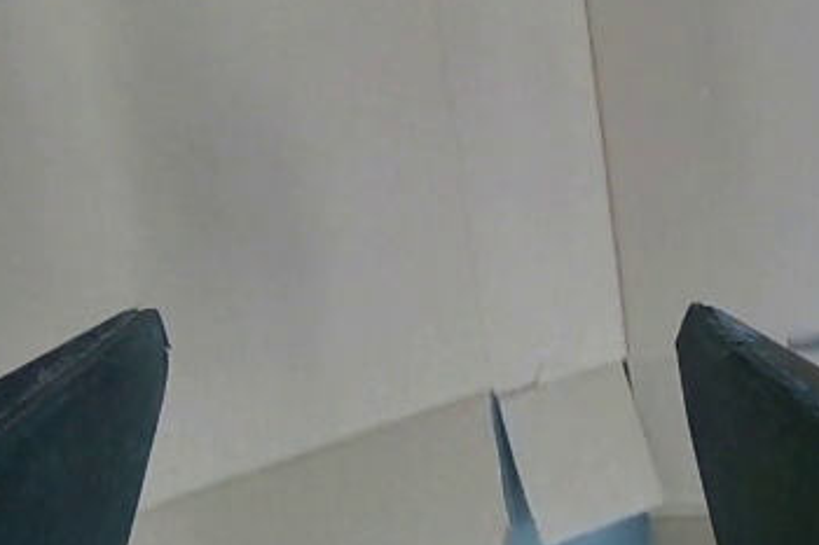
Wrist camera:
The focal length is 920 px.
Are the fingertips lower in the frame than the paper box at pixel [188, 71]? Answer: yes
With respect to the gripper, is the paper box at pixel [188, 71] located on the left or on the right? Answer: left
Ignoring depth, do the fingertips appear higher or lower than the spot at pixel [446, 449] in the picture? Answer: higher
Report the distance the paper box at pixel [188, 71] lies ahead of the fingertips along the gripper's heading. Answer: 0.14 meters
